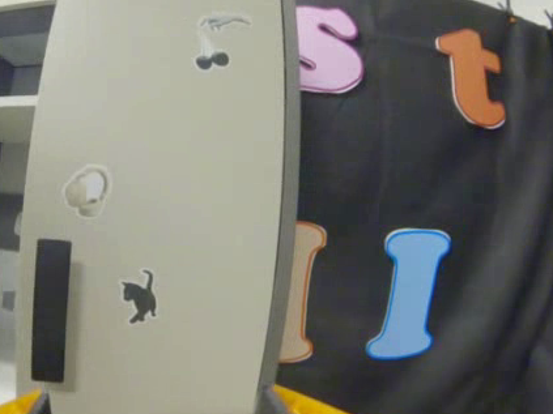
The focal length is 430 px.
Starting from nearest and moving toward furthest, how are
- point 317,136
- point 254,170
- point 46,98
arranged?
point 46,98
point 254,170
point 317,136

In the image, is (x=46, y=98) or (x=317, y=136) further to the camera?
(x=317, y=136)

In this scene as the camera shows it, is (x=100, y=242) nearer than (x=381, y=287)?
Yes

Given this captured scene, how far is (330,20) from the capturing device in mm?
868

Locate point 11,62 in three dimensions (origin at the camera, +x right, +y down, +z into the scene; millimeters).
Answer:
(-486, -333, 644)

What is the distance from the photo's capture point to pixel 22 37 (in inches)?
21.00

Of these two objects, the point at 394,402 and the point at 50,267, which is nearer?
the point at 50,267

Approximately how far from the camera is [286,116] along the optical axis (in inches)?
18.04

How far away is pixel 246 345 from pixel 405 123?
2.160 ft

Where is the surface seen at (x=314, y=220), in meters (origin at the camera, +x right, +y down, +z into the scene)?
(0.078, 0.029, 0.846)

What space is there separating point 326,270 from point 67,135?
0.62 m

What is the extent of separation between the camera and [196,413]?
0.42m

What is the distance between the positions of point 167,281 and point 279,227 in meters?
0.13

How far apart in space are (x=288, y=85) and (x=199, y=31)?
12.0 centimetres

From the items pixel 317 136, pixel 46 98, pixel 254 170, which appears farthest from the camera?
pixel 317 136

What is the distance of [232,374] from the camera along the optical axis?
43.0cm

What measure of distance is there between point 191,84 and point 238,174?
0.12 metres

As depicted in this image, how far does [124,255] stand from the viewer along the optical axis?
39.3 cm

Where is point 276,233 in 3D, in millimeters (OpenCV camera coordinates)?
(1, 31, 449)

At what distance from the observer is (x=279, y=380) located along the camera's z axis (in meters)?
0.84

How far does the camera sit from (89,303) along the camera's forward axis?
0.38 m

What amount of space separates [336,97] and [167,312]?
635 millimetres

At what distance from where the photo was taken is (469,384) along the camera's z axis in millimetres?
909
